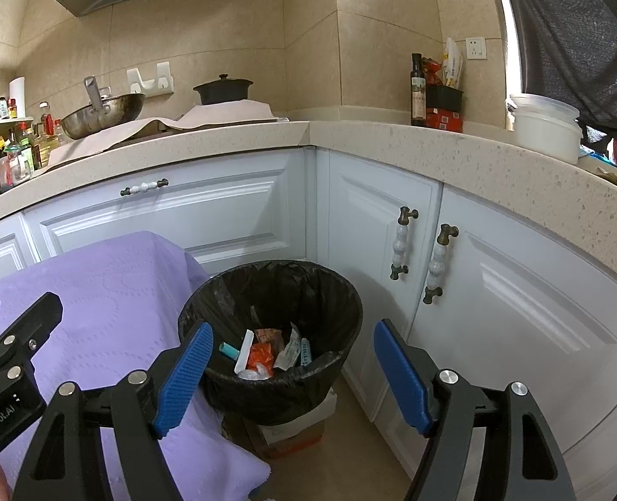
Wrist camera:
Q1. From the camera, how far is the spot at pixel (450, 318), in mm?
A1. Roughly 336 millimeters.

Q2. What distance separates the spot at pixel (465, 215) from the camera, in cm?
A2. Estimated at 28.8 centimeters.

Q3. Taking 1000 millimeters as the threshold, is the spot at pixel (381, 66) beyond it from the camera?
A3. No

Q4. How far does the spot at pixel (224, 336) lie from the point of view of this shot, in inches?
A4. Looks like 16.8 inches.

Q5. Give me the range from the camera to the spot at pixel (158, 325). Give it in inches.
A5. Roughly 9.7 inches from the viewpoint.

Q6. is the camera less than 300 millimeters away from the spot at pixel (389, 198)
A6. No

